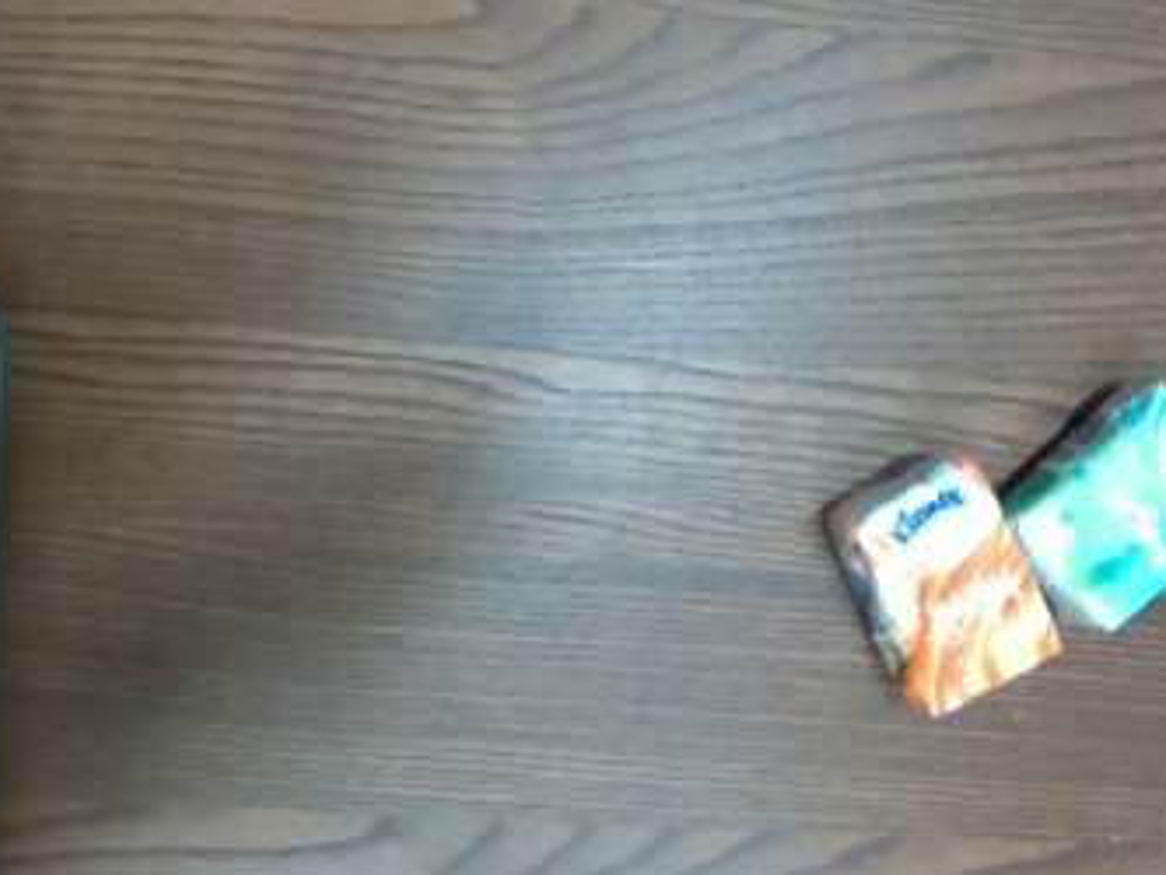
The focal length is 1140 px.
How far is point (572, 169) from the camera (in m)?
0.397
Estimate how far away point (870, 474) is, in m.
0.405
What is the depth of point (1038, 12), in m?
0.413
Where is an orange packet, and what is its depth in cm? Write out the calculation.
Location: (940, 572)
Opposite edges: (884, 470), (992, 686)
Span in the image = √((992 - 884)² + (686 - 470)²) = 241 px
Physical span ≈ 7.9 cm
Distance = focal length × physical span / span in the image = 1140 × 7.9 / 241 = 37.4 cm
